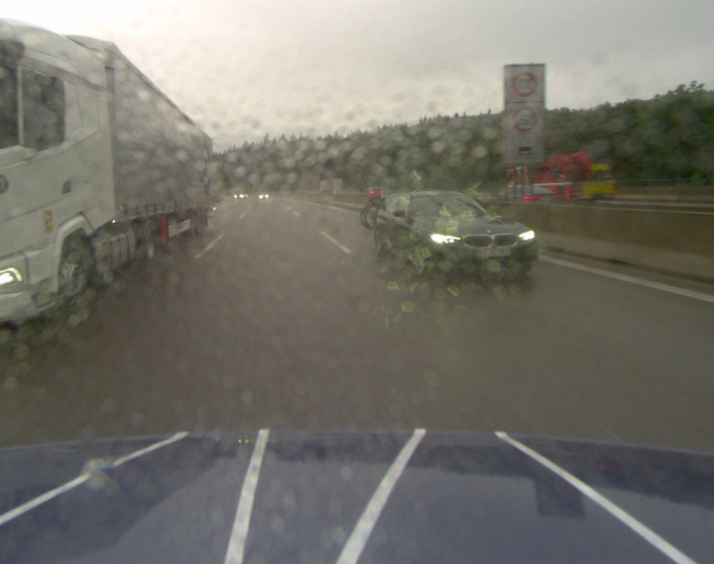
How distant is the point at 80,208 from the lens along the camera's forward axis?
214 inches

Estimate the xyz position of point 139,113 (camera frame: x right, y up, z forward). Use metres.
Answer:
(-4.27, 3.22, 7.97)

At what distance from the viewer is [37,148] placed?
4.63 metres

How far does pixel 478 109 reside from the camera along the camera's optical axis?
13988 millimetres

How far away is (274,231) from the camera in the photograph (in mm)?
18317

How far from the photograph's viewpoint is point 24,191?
13.5 ft

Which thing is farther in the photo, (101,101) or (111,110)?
(111,110)

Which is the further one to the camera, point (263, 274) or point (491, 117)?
point (491, 117)

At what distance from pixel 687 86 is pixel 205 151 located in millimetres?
71167

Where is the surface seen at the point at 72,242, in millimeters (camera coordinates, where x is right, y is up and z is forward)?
(-3564, 433, 5167)

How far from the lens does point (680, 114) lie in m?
56.8

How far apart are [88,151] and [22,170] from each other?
170 centimetres

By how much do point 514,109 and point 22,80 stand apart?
12.9m

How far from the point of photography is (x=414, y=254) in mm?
10171

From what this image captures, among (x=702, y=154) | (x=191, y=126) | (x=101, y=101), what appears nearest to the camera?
(x=101, y=101)

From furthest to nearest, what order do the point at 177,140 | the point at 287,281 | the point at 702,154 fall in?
the point at 702,154 > the point at 177,140 > the point at 287,281

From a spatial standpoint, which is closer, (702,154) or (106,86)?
(106,86)

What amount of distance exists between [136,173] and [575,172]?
30877 mm

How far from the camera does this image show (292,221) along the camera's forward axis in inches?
969

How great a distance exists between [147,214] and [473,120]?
399 inches

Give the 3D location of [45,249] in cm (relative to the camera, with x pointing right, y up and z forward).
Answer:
(-349, 31, 458)

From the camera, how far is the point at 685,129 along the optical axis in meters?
57.4

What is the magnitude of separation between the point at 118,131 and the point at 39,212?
9.51 ft
